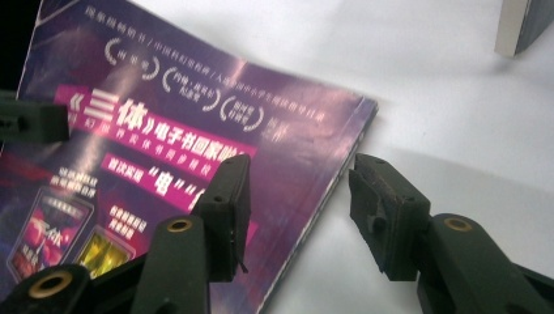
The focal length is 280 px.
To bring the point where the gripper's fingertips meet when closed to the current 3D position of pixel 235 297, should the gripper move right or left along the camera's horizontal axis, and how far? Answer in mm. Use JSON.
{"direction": "left", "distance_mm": 25}

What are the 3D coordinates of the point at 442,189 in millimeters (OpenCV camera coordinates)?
(61, 11, 104)

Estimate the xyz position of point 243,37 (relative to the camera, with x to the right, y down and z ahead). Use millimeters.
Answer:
(-21, -80, 186)

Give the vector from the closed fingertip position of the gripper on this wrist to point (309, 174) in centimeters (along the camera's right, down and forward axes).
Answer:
(0.4, -0.2, 0.4)

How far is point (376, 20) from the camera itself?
5.69 inches

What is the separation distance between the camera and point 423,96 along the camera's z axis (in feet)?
0.392

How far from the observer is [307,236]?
11.9 centimetres

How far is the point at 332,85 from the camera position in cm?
14.2

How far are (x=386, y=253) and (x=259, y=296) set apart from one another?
0.057m

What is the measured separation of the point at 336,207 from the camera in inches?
4.66

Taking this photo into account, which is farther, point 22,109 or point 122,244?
point 22,109

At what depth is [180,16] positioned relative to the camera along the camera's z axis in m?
0.232

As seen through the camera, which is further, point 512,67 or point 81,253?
point 81,253

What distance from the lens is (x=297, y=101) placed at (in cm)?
11.4

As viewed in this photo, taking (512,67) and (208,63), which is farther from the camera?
(208,63)

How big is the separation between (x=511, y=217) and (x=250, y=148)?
98 millimetres

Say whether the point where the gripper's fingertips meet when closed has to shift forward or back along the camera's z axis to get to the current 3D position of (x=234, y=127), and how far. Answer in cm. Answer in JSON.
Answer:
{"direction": "forward", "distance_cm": 2.2}

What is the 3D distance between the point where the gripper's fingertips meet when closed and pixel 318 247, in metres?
0.029

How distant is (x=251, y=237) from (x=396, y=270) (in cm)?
5.8

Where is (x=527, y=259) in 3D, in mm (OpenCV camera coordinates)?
(78, 31, 87)

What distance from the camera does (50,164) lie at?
0.536 ft

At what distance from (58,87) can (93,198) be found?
71mm

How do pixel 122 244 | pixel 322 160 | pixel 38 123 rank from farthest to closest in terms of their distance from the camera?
pixel 38 123
pixel 122 244
pixel 322 160

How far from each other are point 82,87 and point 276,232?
14.0cm

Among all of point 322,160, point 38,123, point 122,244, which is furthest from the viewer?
point 38,123

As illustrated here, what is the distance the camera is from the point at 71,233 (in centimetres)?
15.1

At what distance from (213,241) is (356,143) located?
59 millimetres
